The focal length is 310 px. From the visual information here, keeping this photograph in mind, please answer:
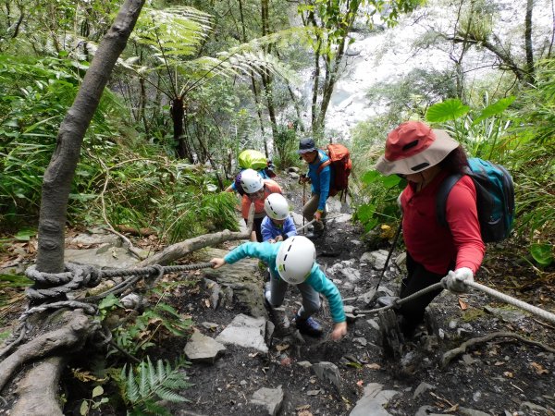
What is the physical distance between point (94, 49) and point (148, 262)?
3.97 m

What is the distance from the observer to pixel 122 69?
4930 mm

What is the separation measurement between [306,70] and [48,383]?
1164cm

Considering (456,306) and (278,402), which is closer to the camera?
(278,402)

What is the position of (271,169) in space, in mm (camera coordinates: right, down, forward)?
(-95, -604, 4840)

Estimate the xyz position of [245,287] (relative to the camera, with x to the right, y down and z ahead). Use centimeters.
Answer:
(-30, 75, 292)

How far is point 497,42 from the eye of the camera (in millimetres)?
8070

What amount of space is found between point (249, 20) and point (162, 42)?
4.74 m

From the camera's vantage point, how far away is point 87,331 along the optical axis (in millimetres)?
1513

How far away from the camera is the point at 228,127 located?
7734 mm

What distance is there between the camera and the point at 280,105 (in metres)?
9.58

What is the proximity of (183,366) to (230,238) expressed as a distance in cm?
185

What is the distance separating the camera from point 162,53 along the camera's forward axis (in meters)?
4.47

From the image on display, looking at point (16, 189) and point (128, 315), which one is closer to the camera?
point (128, 315)

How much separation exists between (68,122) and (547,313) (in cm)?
217

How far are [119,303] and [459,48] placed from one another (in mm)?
10738

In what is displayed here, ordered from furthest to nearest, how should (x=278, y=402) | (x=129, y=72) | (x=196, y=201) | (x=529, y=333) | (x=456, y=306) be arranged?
1. (x=129, y=72)
2. (x=196, y=201)
3. (x=456, y=306)
4. (x=529, y=333)
5. (x=278, y=402)

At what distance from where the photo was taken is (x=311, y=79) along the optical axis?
10.4 metres

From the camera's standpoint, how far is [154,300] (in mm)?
2350

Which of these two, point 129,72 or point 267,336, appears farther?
point 129,72

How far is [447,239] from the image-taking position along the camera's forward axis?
83.7 inches

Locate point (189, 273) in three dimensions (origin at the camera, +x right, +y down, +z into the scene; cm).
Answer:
(-85, 62, 295)

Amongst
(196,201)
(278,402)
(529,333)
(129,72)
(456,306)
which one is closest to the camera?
(278,402)
